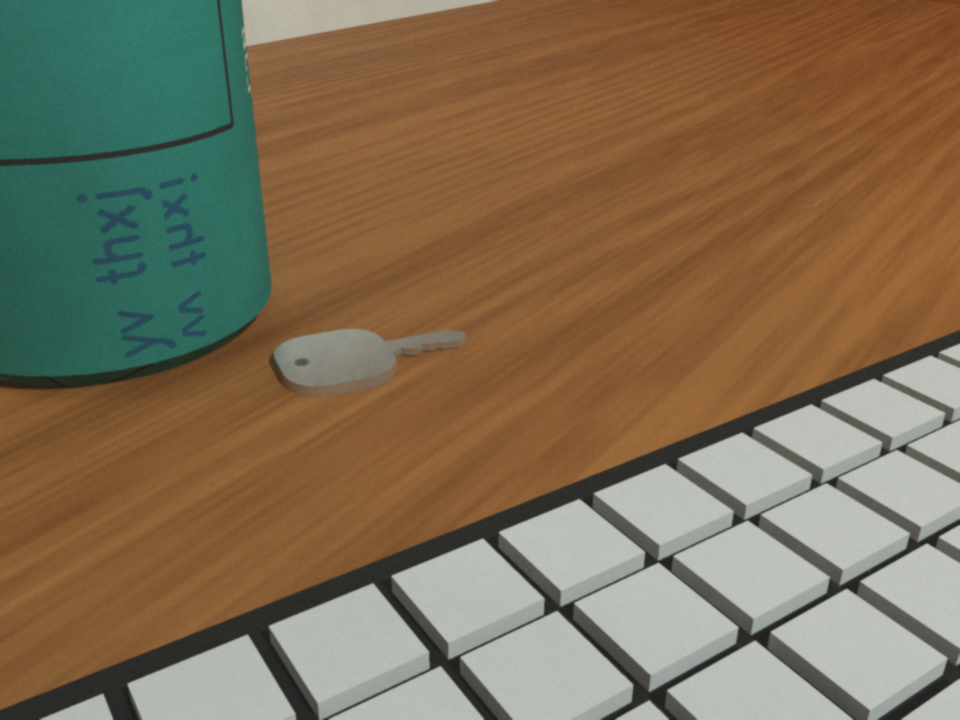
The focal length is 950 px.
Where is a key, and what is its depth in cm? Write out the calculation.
Location: (349, 359)
Endpoints: (278, 372), (465, 339)
Apparent span = sqrt((465 - 278)^2 + (372 - 339)^2) = 190 px
Real span ≈ 4.7 cm
Distance = focal length * real span / apparent span = 950 * 4.7 / 190 = 23.5 cm
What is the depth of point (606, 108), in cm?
47.5
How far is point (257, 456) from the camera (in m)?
0.197
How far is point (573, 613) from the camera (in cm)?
13.5
